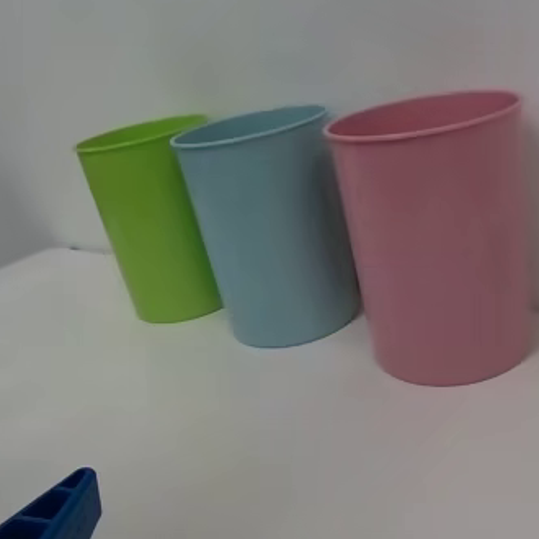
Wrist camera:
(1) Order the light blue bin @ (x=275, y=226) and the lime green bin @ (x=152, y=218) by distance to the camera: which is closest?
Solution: the light blue bin
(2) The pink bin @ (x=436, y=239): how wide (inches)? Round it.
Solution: ~6 in
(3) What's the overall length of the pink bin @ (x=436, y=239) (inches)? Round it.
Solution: ~11 in
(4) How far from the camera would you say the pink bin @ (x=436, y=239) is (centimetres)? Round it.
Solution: ~50 cm
